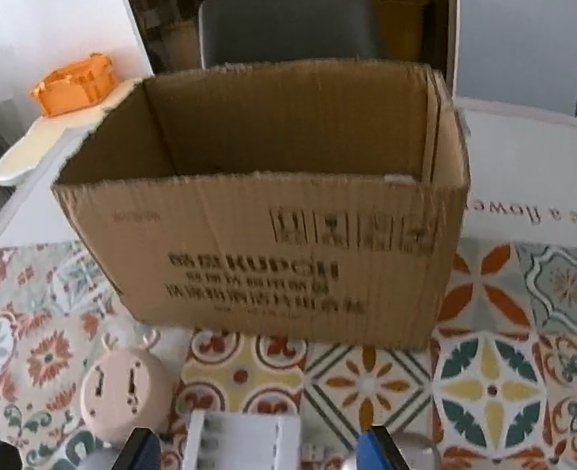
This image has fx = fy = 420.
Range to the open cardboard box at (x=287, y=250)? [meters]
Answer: 0.225 m.
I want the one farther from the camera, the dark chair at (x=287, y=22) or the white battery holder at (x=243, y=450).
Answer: The dark chair.
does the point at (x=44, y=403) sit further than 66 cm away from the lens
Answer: No.
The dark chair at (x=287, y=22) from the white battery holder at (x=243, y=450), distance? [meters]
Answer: 0.826 m.
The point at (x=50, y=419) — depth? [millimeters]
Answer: 275 mm.
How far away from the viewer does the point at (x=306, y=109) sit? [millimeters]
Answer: 319 mm.
